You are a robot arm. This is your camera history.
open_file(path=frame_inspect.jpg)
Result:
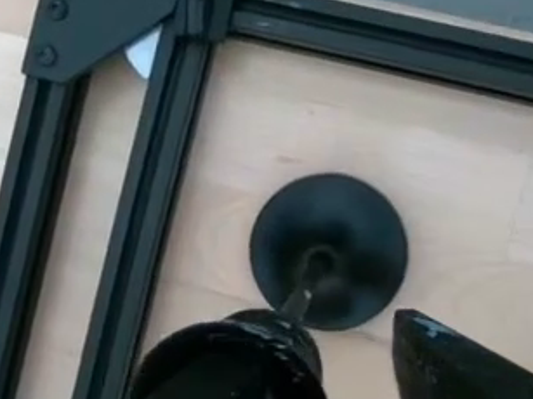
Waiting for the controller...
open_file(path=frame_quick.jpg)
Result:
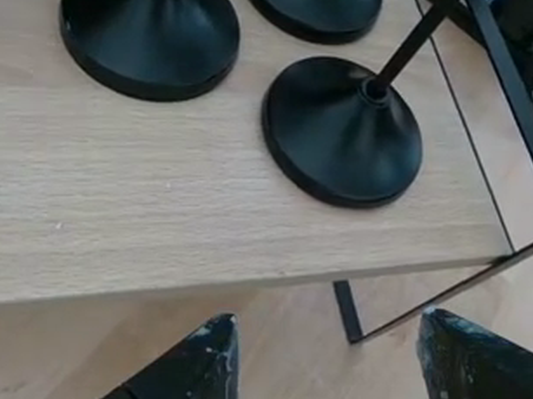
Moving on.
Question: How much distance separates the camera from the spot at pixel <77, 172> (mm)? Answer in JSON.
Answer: {"answer_mm": 190}

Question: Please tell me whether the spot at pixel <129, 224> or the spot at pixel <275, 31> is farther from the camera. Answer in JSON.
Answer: {"answer": "spot at pixel <275, 31>"}

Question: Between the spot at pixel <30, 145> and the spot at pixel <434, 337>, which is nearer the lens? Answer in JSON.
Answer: {"answer": "spot at pixel <434, 337>"}

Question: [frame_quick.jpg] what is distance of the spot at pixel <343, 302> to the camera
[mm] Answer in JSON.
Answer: {"answer_mm": 364}

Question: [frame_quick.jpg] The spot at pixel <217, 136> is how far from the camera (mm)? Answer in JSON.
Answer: {"answer_mm": 215}

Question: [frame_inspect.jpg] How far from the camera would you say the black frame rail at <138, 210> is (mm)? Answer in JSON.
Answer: {"answer_mm": 245}

